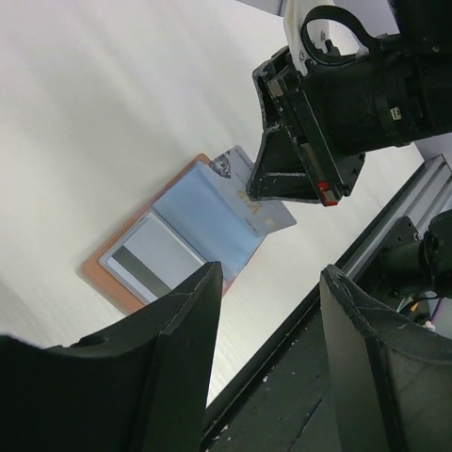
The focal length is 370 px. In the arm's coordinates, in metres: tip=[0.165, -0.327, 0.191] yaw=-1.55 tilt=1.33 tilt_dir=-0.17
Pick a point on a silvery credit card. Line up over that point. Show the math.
Silvery credit card: pixel (266, 217)
Where the gripper would land: (134, 322)
Error right in the picture ≈ 0.096 m
Error up in the picture ≈ 0.099 m
Picture right, in the arm's axes = (cos(yaw), sin(yaw)) = (cos(-1.55), sin(-1.55)) = (0.021, -1.000)
Picture up, in the arm's axes = (-sin(yaw), cos(yaw)) = (1.000, 0.021)
Move = error right · picture right + error up · picture up = 0.096 · (0.021, -1.000) + 0.099 · (1.000, 0.021) = (0.101, -0.094) m
Goal = tip + move = (0.165, -0.327) + (0.101, -0.094) = (0.266, -0.421) m
Distance to move = √(0.101² + (-0.094)²) = 0.138 m
Lined up to begin with (within 0.02 m)? 0.138 ≥ 0.02, so no
